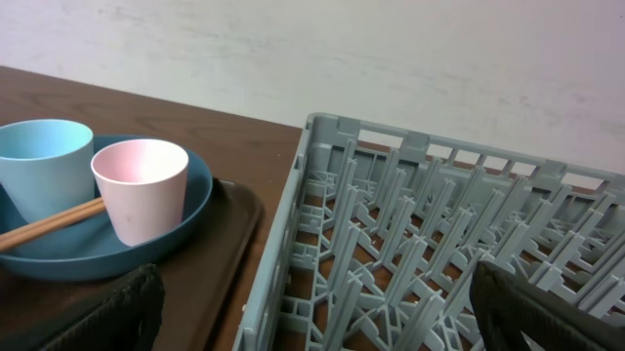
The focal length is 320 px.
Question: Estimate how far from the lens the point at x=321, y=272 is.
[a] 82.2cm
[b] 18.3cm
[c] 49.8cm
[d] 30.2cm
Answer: d

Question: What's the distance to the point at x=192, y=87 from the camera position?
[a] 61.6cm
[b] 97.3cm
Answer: a

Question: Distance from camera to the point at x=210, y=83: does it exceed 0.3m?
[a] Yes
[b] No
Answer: a

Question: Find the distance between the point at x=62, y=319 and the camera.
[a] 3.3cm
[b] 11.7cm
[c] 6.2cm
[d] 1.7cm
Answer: c

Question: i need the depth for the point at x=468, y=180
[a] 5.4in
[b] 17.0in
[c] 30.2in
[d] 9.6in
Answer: b

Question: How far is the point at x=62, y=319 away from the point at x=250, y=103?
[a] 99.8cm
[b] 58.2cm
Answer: b

